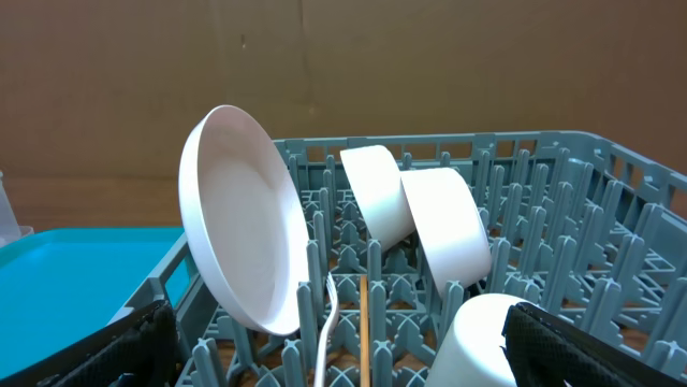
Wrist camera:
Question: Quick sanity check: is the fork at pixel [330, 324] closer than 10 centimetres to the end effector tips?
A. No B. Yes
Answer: A

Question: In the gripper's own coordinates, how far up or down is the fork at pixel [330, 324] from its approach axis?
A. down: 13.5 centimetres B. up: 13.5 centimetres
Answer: A

